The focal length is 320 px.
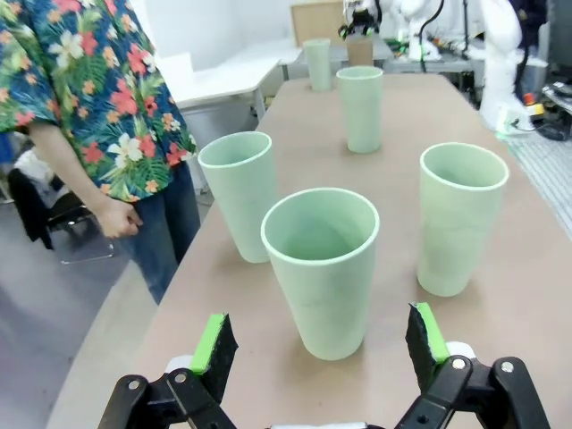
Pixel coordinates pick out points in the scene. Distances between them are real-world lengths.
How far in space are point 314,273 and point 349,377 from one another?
15.5 cm

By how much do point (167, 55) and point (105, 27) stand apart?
5.224 feet

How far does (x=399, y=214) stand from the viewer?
480mm

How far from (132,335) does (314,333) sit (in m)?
1.53

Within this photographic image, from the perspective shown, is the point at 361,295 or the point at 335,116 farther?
the point at 335,116

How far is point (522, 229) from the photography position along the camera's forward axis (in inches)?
15.79

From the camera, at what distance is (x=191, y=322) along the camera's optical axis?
382 millimetres

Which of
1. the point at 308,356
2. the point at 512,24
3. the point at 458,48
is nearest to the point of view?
the point at 308,356

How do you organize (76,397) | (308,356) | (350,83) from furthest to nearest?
(76,397), (350,83), (308,356)

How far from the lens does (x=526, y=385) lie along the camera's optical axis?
6.6 centimetres

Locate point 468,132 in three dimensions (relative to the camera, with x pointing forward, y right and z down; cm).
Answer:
(65.1, 41.7, -20.6)

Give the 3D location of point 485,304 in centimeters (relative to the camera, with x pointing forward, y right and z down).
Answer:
(32.7, 23.4, 9.7)

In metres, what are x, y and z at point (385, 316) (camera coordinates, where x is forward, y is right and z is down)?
(0.347, 0.111, 0.107)

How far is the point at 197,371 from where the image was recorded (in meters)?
0.10

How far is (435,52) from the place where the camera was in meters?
1.88

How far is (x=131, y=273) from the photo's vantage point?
1.84m

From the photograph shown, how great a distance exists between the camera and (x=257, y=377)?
0.31m

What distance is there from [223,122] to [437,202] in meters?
2.57

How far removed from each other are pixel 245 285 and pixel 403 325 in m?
0.21

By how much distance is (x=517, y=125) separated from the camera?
88.7 cm

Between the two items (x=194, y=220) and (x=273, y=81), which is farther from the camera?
(x=273, y=81)

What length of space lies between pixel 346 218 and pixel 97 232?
253.1cm

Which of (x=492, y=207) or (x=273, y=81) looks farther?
(x=273, y=81)
